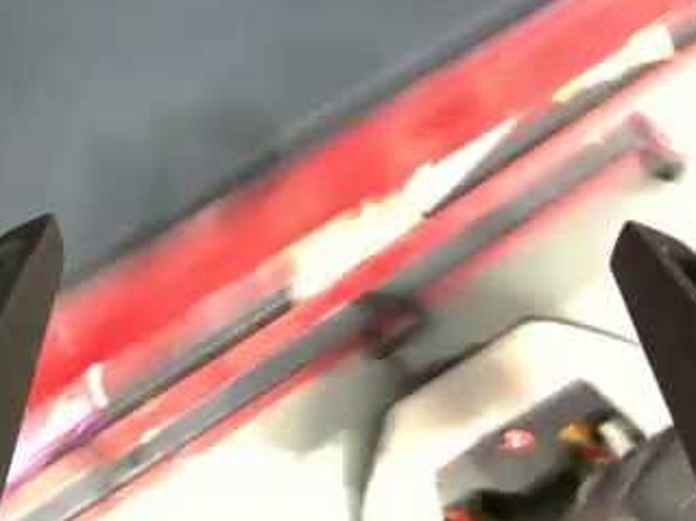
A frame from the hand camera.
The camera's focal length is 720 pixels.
(1) what depth is the spot at pixel (304, 384) at
Solution: 1117 millimeters
(2) Please determine how far apart the spot at pixel (234, 513) and the spot at pixel (472, 105) are.
Solution: 946 millimeters
(3) Find the depth of the spot at pixel (197, 66).
Solution: 260 millimeters
(4) Guess how far the spot at pixel (472, 105) is from the lens.
Solution: 278 millimeters
